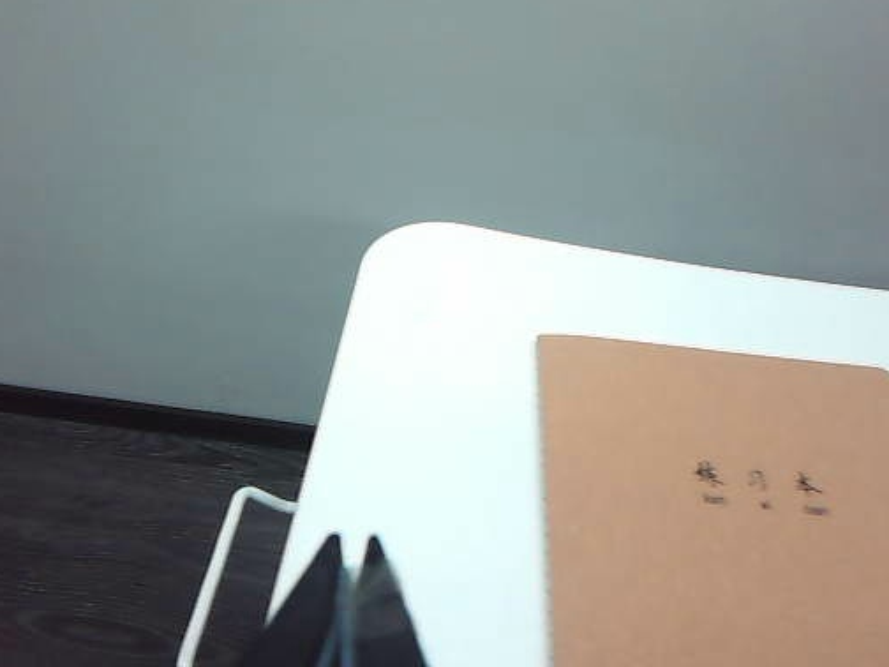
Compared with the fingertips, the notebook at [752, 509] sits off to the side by 14.5 centimeters to the right.
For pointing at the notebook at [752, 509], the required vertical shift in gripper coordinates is down.
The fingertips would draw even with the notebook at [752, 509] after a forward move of 18.0 centimeters.
